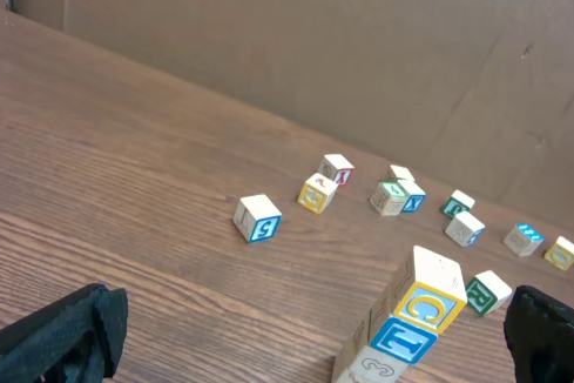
**Say whether the pale J-printed cube at (x=257, y=217) is less than 20 cm from the pincer tips.
A: No
B: Yes**
A

**How far off is the pale wooden cube at (x=466, y=228) from the hand's fingertips?
A: 43.0 cm
B: 69.2 cm
C: 26.7 cm
D: 16.6 cm**
A

